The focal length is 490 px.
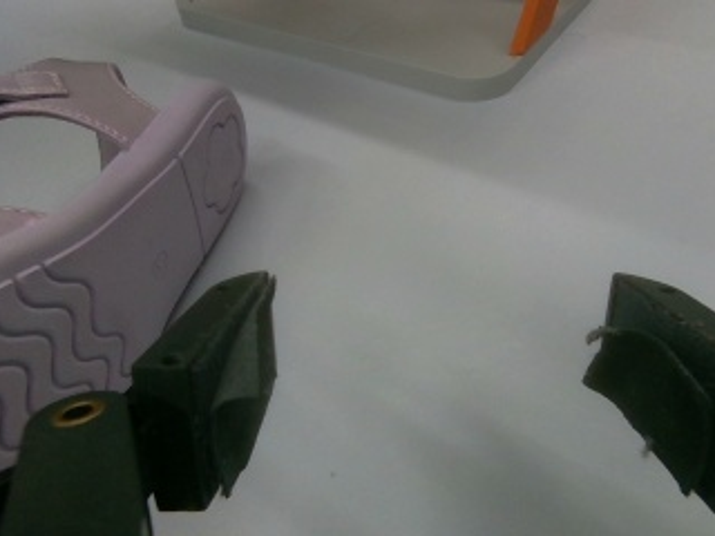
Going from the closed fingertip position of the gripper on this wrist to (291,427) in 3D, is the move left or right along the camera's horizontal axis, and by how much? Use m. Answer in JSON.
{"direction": "left", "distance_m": 0.036}

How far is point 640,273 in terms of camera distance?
0.161m

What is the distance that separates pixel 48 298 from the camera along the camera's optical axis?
113 millimetres

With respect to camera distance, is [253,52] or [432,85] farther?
[253,52]

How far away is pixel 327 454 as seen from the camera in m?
0.136

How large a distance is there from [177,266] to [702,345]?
148 millimetres

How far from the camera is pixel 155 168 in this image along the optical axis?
0.471 ft

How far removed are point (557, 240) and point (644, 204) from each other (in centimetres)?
4.1

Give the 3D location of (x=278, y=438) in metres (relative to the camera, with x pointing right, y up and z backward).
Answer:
(-0.023, -0.049, -0.142)

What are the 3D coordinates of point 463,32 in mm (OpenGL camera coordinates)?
(60, 134, -270)

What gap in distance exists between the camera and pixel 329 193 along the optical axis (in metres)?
0.207

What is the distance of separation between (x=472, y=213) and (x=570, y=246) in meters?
0.039

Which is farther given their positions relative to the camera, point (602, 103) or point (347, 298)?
point (602, 103)

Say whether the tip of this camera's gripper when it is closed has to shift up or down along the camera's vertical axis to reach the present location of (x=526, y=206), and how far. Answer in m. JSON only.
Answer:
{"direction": "up", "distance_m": 0.031}

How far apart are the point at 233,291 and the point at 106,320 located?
0.204ft

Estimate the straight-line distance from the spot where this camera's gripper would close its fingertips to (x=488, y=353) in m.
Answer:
0.050

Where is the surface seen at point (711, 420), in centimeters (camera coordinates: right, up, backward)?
(4.9, -2.1, -6.4)

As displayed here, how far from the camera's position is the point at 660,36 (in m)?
0.260

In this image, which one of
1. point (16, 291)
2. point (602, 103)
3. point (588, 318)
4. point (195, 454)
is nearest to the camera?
point (195, 454)

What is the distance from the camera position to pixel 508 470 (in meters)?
0.127

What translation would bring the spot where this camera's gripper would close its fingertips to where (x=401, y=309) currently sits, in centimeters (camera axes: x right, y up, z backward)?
(-0.2, -0.8, -5.3)

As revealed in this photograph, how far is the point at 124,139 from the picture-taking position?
14.9 centimetres

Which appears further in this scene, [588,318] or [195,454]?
[588,318]

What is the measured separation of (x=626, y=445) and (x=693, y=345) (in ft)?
0.237

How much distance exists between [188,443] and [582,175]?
0.184 metres

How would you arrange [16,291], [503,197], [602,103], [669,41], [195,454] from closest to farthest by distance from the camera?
[195,454] < [16,291] < [503,197] < [602,103] < [669,41]

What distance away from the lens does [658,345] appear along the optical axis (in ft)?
0.246
